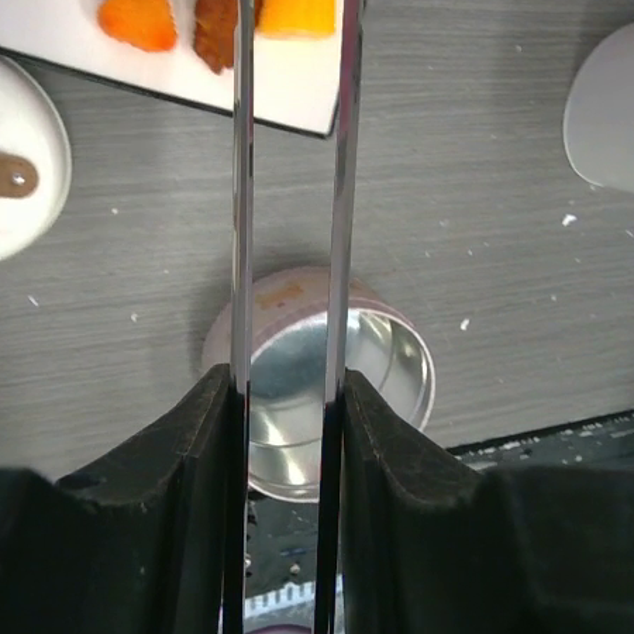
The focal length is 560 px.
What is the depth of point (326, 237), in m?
0.35
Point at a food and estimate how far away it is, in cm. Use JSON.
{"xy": [134, 16], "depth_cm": 24.7}
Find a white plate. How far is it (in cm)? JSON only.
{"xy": [27, 14], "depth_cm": 24.0}
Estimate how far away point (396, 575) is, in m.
0.06
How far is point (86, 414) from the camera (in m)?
0.35
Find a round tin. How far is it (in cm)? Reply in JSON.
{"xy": [388, 350], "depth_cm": 37.4}
